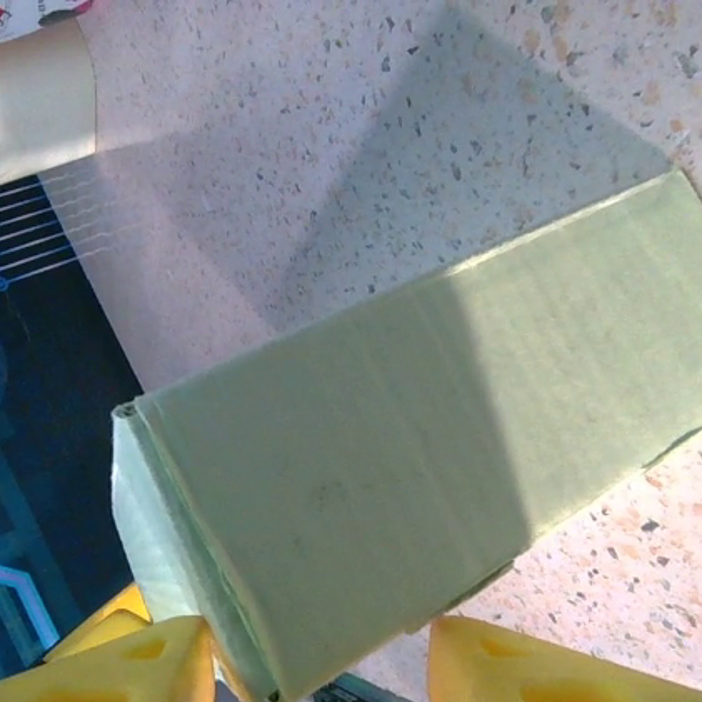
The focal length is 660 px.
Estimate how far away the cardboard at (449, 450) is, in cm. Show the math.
Actual span ≈ 4.0 cm
Edge pixels: (379, 297), (504, 568)
Span in pixels = √((504 − 379)² + (568 − 297)²) = 298 px
Depth = focal length × actual span / span in pixels = 660 × 4.0 / 298 = 8.9 cm
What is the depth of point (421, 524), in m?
0.085
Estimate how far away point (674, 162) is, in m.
0.111
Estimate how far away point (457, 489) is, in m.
0.088
